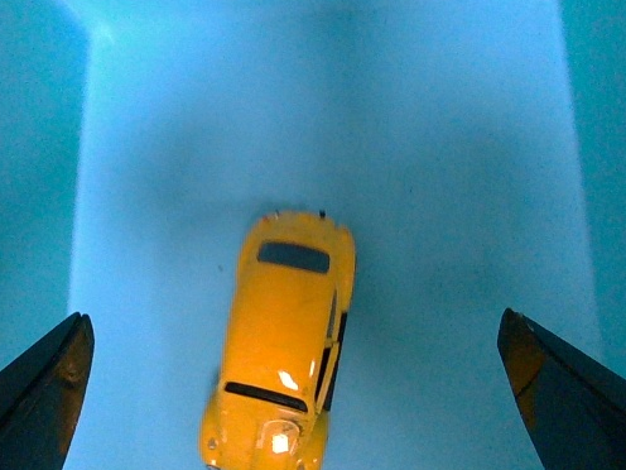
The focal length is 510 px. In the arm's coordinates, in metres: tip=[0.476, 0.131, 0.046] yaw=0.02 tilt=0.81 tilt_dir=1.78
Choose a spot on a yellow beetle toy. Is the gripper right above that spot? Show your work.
Yellow beetle toy: at (282, 349)
Going straight down, the gripper lands at: (306, 331)
Error right in the picture ~ -0.008 m
Error up in the picture ~ -0.006 m
Picture right, in the arm's axes = (cos(yaw), sin(yaw)) = (cos(0.02), sin(0.02)) = (1.000, 0.020)
Picture up, in the arm's axes = (-sin(yaw), cos(yaw)) = (-0.020, 1.000)
Move = error right * picture right + error up * picture up = -0.008 * (1.000, 0.020) + (-0.006) * (-0.020, 1.000) = (-0.008, -0.006) m
New position = tip + move = (0.476, 0.131) + (-0.008, -0.006) = (0.468, 0.125) m
Length of the move = sqrt((-0.008)**2 + (-0.006)**2) = 0.010 m
Lined up (within 0.02 m)? 0.010 < 0.02, so yes
